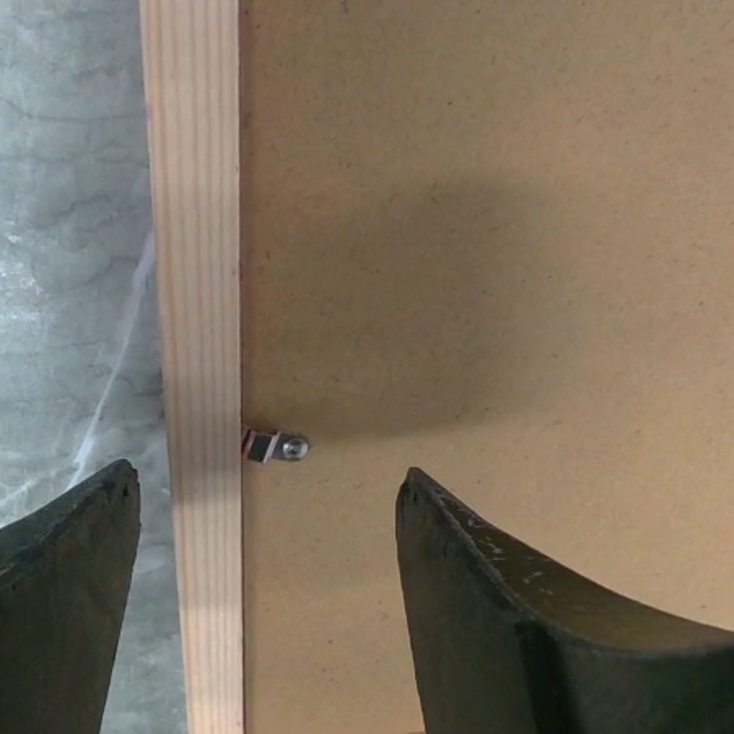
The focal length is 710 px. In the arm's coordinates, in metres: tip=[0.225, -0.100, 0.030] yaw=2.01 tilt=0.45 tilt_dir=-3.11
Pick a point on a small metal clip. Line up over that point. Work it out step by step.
Small metal clip: pixel (270, 446)
Spot straight below the gripper: (256, 435)
Error right in the picture ≈ 0.003 m
Error up in the picture ≈ -0.003 m
Picture right, in the arm's axes = (cos(yaw), sin(yaw)) = (cos(2.01), sin(2.01)) = (-0.425, 0.905)
Picture up, in the arm's axes = (-sin(yaw), cos(yaw)) = (-0.905, -0.425)
Move = error right × picture right + error up × picture up = 0.003 × (-0.425, 0.905) + (-0.003) × (-0.905, -0.425) = (0.001, 0.004) m
Goal = tip + move = (0.225, -0.100) + (0.001, 0.004) = (0.226, -0.096) m
Distance to move = √(0.001² + 0.004²) = 0.004 m
Already lined up (within 0.02 m)? 0.004 < 0.02, so yes
